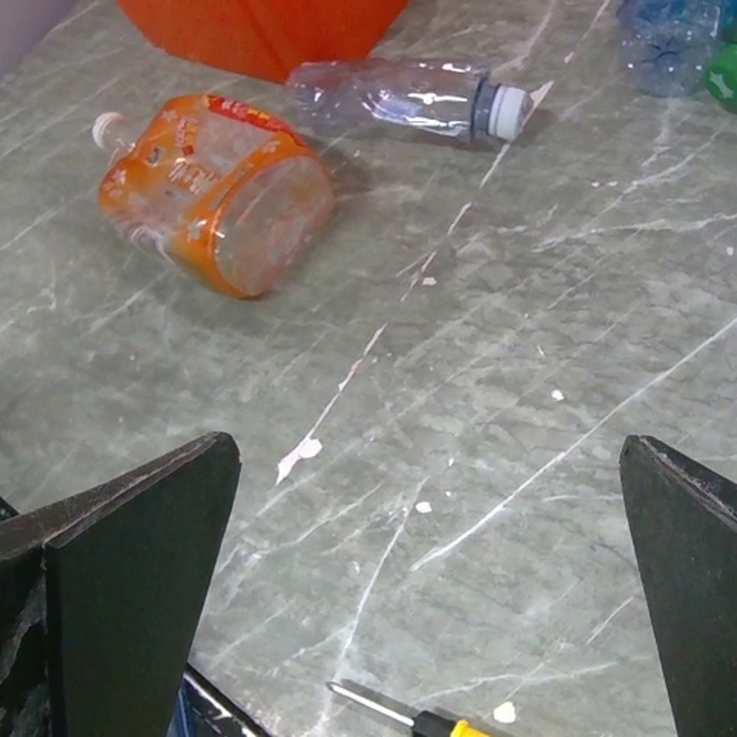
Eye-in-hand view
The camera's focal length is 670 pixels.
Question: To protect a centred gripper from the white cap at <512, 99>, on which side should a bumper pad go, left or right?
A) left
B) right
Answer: B)

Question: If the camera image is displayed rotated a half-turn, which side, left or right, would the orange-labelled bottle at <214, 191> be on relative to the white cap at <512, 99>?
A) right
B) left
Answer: A)

